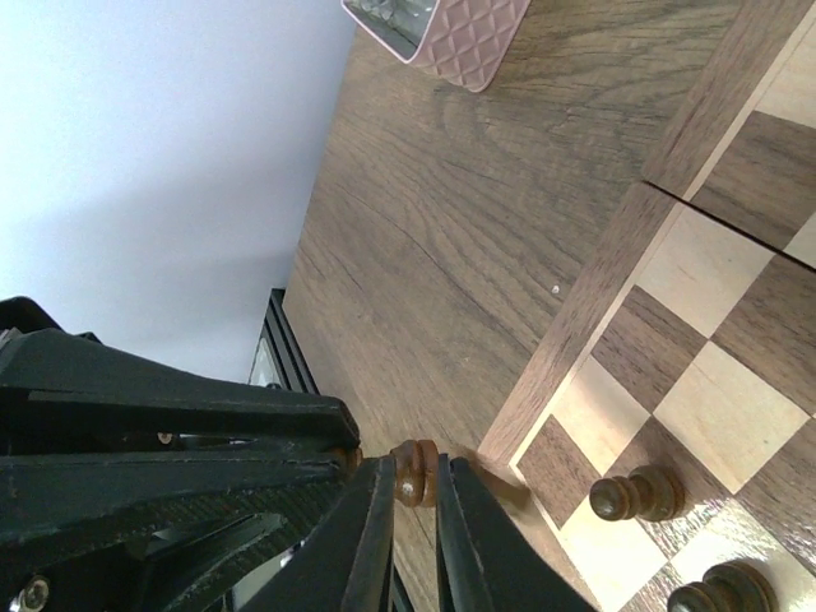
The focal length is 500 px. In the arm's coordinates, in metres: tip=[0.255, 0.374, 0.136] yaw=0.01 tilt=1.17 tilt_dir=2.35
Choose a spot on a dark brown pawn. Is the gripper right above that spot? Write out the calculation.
Dark brown pawn: pixel (650, 494)
Spot straight below the gripper: (697, 475)
Error right in the picture ~ -0.008 m
Error up in the picture ~ -0.005 m
Picture right, in the arm's axes = (cos(yaw), sin(yaw)) = (cos(0.01), sin(0.01)) = (1.000, 0.010)
Picture up, in the arm's axes = (-sin(yaw), cos(yaw)) = (-0.010, 1.000)
Move = error right * picture right + error up * picture up = -0.008 * (1.000, 0.010) + (-0.005) * (-0.010, 1.000) = (-0.008, -0.005) m
Goal = tip + move = (0.255, 0.374) + (-0.008, -0.005) = (0.247, 0.369) m
Distance to move = sqrt((-0.008)**2 + (-0.005)**2) = 0.009 m
Lined up (within 0.02 m)? 0.009 < 0.02, so yes
